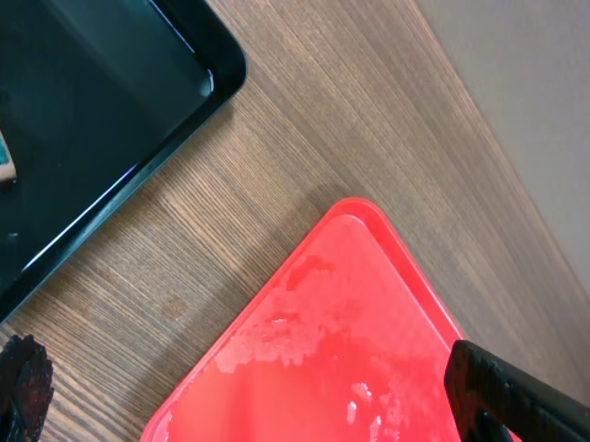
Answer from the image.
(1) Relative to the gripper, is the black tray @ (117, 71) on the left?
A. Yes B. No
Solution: A. Yes
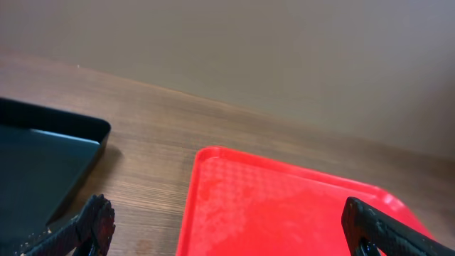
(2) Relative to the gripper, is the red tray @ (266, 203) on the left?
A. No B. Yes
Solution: A. No
